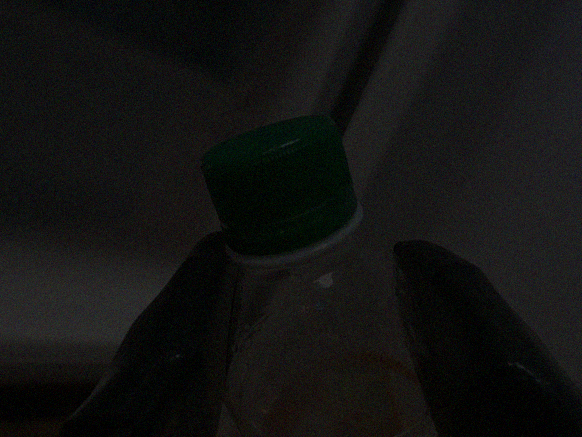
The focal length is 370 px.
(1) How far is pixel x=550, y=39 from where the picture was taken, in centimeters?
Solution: 14.9 cm.
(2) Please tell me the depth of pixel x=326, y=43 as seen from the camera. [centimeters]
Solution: 24.8 cm.
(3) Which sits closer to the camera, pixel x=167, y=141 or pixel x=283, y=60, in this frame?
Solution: Pixel x=283, y=60.
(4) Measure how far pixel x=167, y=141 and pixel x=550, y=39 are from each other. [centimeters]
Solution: 35.2 cm.
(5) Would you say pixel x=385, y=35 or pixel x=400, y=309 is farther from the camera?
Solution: Pixel x=385, y=35.
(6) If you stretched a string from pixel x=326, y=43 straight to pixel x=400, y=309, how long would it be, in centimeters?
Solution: 21.2 cm.
